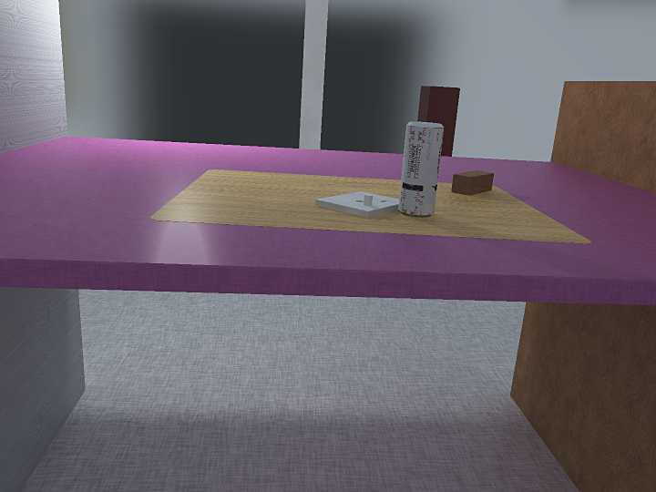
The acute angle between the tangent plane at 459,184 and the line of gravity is 0°.
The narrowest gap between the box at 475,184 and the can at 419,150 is 0.192 m.
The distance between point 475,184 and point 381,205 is 0.269 m.
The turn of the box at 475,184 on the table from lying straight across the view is 49°.
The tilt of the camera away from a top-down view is 74°.
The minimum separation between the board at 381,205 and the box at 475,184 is 0.184 m.
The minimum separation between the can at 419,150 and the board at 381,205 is 0.005 m.
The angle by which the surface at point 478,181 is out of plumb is 1°.
